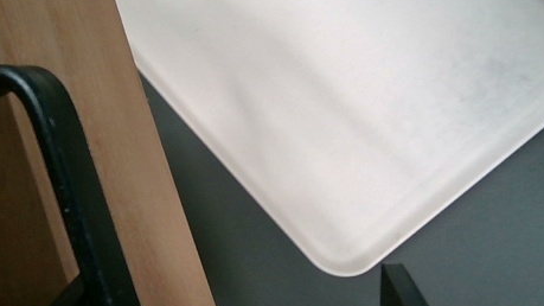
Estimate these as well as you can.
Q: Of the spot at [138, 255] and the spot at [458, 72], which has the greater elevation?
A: spot at [138, 255]
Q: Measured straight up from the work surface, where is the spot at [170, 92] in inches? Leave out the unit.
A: 0.0
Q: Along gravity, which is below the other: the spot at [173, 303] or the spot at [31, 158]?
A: spot at [173, 303]
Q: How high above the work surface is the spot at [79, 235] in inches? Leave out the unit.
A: 11.0
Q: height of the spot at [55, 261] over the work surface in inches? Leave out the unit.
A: 10.0
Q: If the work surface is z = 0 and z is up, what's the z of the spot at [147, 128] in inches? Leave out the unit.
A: 6.9
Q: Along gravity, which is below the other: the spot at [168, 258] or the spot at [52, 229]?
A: spot at [168, 258]
